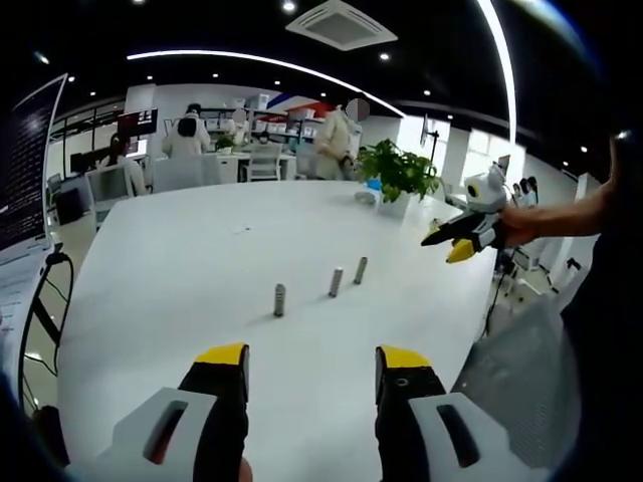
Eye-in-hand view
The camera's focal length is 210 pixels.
[request] Which is farther out, the point at (342, 86) or the point at (200, 339)? Reply in plain English.
[reply] Looking at the point at (342, 86) and the point at (200, 339), the one further back is the point at (342, 86).
[request] From this vantage point, how far off is the point at (310, 192)? Give it in centimetres. Reply in plain English.
[reply] Measured from the camera, the point at (310, 192) is 106.4 cm away.
[request] How far does the point at (205, 259) lie from the point of view of this shot? Give it in centimetres. Reply in plain English.
[reply] The camera is separated from the point at (205, 259) by 41.1 cm.
[request] Looking at this photo, what's the depth of the point at (302, 313)? Give it in centimetres. Reply in plain English.
[reply] The picture puts the point at (302, 313) at a depth of 32.6 cm.
[request] I'd like the distance from the camera to the point at (268, 303). Give it in centimetres. Reply in plain English.
[reply] The scene depth at the point at (268, 303) is 33.4 cm.
[request] Could you check if the point at (238, 245) is closer to the camera than 60 cm? Answer yes or no.
[reply] yes
